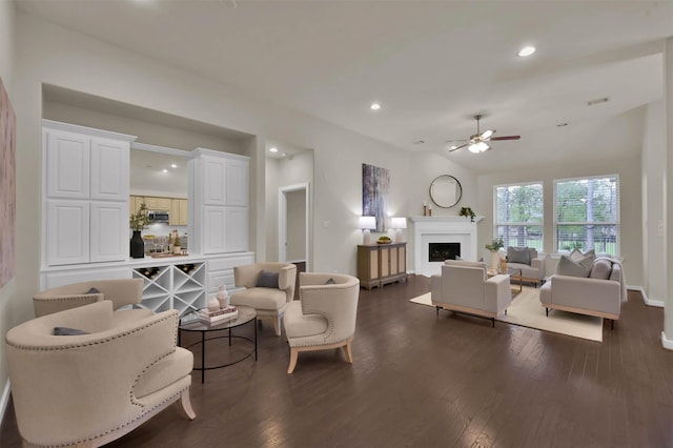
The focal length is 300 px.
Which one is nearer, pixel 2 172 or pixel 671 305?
pixel 2 172

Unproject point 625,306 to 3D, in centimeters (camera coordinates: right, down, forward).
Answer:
(467, 133, 479)

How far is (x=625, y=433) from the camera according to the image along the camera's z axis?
6.24 feet

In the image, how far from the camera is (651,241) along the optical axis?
472 centimetres

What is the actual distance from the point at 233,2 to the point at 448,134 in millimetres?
4947

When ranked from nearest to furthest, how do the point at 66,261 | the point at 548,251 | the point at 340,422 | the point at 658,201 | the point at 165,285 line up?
the point at 340,422 → the point at 66,261 → the point at 165,285 → the point at 658,201 → the point at 548,251

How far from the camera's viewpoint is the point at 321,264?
5.64m

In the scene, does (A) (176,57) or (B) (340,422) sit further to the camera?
(A) (176,57)

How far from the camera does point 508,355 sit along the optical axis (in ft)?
9.91

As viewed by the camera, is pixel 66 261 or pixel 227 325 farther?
pixel 66 261

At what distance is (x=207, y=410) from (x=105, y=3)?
3.62 m

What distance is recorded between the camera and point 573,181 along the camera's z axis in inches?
264

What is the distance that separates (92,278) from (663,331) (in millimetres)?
6627

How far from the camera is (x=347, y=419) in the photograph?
206cm

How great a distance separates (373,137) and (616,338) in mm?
5189

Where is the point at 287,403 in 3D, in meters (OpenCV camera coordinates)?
(-0.37, 1.35, 2.24)

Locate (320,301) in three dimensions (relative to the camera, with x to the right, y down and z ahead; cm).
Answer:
(-15, 72, 274)

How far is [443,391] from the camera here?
2.39m

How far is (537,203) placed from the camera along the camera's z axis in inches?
284

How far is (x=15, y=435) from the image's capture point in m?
1.93

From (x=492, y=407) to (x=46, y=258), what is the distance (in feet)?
14.3

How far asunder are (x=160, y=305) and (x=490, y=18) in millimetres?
4893

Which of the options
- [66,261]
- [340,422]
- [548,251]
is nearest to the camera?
[340,422]
